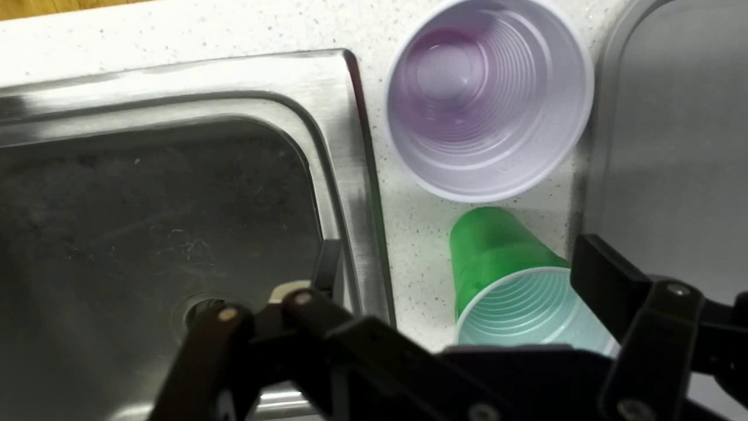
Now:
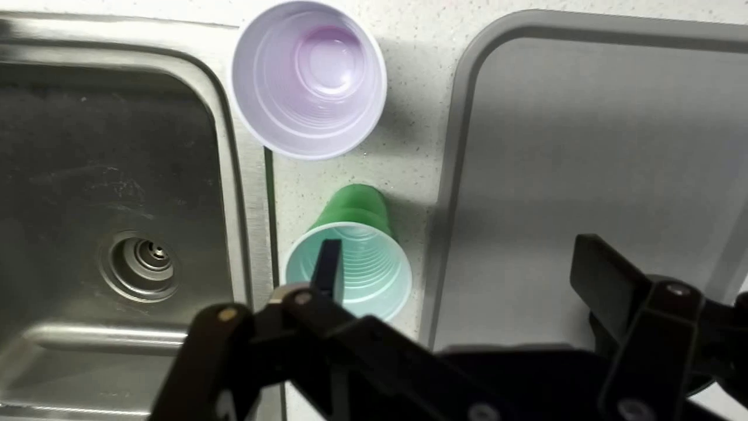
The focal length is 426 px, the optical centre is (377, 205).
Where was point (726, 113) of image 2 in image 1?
out of view
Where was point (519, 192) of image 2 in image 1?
[677, 184]
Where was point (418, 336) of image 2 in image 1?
hidden
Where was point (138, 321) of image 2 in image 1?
hidden
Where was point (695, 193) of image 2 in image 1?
out of view
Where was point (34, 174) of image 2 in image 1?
[93, 251]
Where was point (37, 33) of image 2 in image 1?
[96, 100]
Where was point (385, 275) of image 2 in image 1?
[552, 314]
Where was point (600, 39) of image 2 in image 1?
out of view
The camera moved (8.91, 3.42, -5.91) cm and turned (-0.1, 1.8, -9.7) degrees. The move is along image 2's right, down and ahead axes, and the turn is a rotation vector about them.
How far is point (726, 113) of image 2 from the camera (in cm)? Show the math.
Match in image 1: out of view, so can't triangulate
Estimated depth ~ 36.2 cm
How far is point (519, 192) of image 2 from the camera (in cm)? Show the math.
Match in image 1: (677, 184)
Lens distortion: small
Corrected for the turn = (677, 184) rotated by (0.1, -1.8, 9.7) degrees = (657, 232)
Shift in x = 657 - 519 = 138 px
Pixels from centre = 657 - 377 = 280 px
Depth = (focal length * move right - pixels from centre * move ahead) / shift = (426 * 8.91 - 280 * (-5.91)) / 138 = (3795.66 - (-1654.8)) / 138 = 5450.46 / 138 = 39.5 cm
